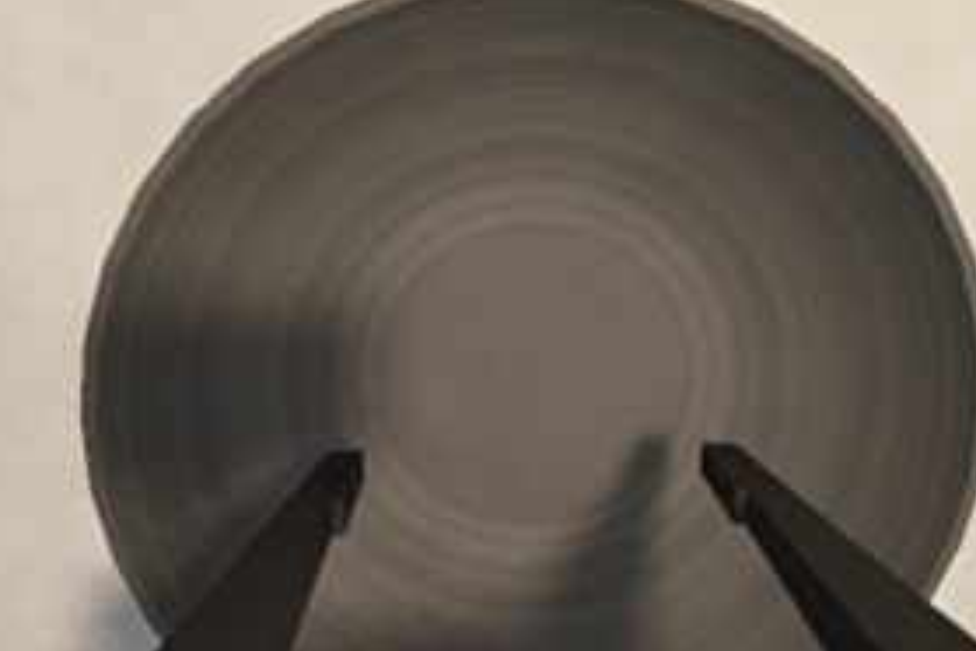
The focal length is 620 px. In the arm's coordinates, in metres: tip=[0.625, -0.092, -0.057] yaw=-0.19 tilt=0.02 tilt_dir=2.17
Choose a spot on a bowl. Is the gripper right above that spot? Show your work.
Bowl: at (536, 376)
Where the gripper would land: (527, 412)
Offset right in the picture ≈ 0.003 m
Offset up in the picture ≈ 0.010 m
Picture right, in the arm's axes = (cos(yaw), sin(yaw)) = (cos(-0.19), sin(-0.19)) = (0.982, -0.189)
Picture up, in the arm's axes = (-sin(yaw), cos(yaw)) = (0.189, 0.982)
Move = offset right * picture right + offset up * picture up = 0.003 * (0.982, -0.189) + 0.010 * (0.189, 0.982) = (0.005, 0.009) m
Target = tip + move = (0.625, -0.092) + (0.005, 0.009) = (0.630, -0.083) m
Distance to move = sqrt(0.005^2 + 0.009^2) = 0.010 m
Lined up (within 0.02 m)? 0.010 < 0.02, so yes
